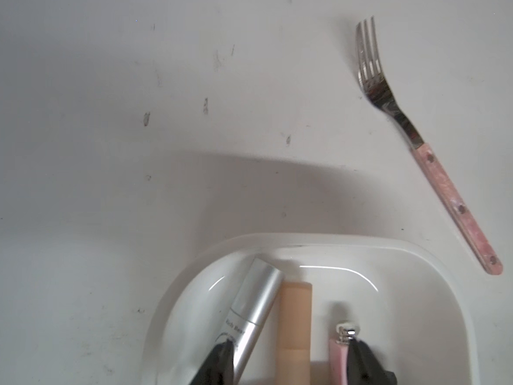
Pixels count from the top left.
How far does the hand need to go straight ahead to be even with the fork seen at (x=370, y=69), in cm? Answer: Roughly 19.1 cm
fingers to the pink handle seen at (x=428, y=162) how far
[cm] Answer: Roughly 19.0 cm
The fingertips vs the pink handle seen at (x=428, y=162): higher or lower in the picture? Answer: Lower
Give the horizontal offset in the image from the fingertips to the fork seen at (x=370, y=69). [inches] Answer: Right 2.5 in
